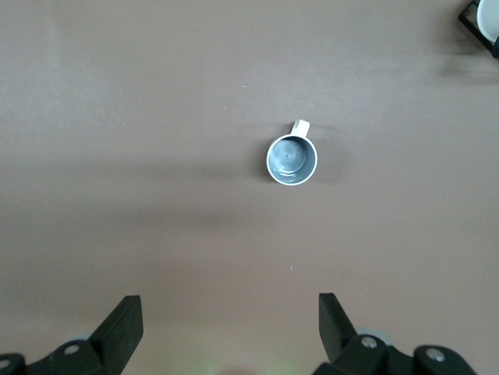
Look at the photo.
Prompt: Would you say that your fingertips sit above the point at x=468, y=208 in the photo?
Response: no

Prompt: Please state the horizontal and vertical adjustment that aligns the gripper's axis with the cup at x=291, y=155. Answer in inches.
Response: right by 3.6in, then up by 2.9in

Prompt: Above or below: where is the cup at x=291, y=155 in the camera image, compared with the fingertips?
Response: above

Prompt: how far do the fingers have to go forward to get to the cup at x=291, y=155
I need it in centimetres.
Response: around 42.0cm

